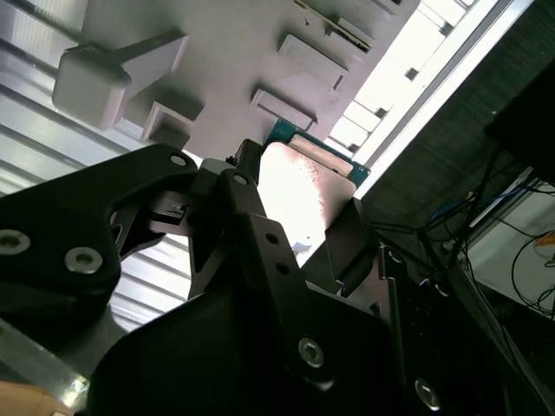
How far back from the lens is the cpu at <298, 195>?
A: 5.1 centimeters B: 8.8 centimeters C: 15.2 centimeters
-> C
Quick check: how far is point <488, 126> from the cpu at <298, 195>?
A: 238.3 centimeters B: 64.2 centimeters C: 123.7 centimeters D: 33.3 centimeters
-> C
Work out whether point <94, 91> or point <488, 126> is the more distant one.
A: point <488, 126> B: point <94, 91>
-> A
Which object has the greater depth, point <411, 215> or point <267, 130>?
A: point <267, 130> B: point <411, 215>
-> B
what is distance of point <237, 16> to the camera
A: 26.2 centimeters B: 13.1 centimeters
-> A
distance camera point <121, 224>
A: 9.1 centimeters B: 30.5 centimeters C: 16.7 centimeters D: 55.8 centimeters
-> A
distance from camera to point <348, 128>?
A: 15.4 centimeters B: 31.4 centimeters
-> B
